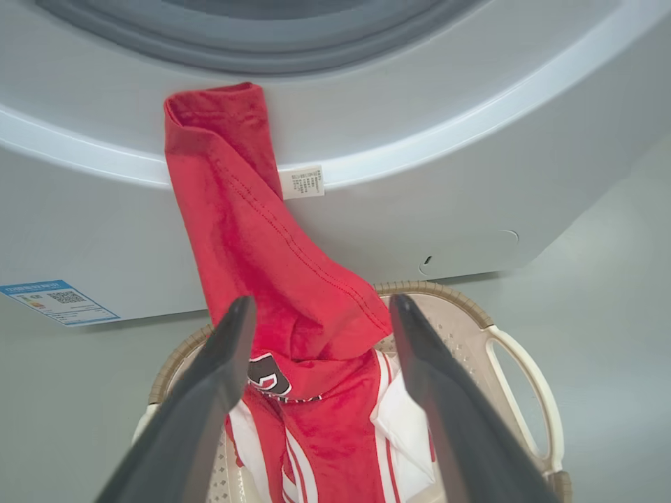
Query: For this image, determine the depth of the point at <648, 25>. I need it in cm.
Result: 16.7
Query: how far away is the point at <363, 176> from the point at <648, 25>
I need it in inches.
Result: 6.3
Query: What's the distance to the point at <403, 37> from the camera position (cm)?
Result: 18.1
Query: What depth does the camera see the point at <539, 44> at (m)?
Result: 0.180
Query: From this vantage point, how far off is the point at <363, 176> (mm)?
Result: 235
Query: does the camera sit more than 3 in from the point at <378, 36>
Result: yes
